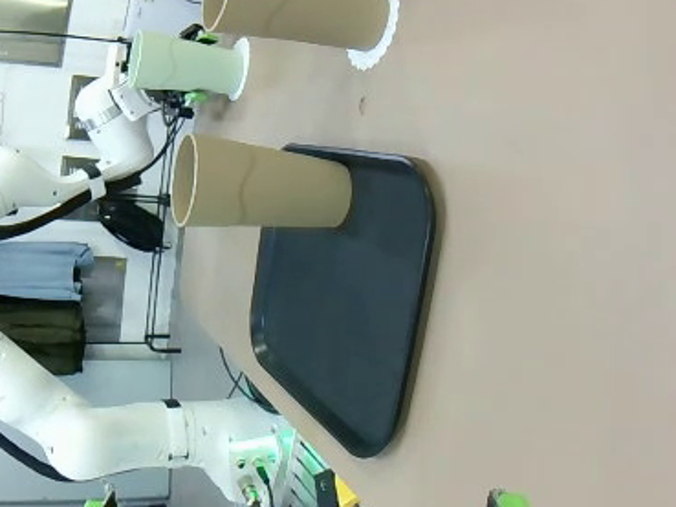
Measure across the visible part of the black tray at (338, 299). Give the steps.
True span ≈ 26.4 cm
Edge pixels: (320, 423), (359, 153)
Span in the image = √((359 − 320)² + (423 − 153)²) = 273 px
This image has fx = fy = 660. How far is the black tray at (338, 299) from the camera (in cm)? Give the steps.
Depth = focal length × true span / span in the image = 660 × 26.4 / 273 = 63.8 cm
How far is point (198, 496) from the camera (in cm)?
426.4
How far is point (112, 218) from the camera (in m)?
4.195
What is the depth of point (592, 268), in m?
0.361
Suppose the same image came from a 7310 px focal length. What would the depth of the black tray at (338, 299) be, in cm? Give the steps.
Depth = focal length × true span / span in the image = 7310 × 26.4 / 273 = 706.9 cm
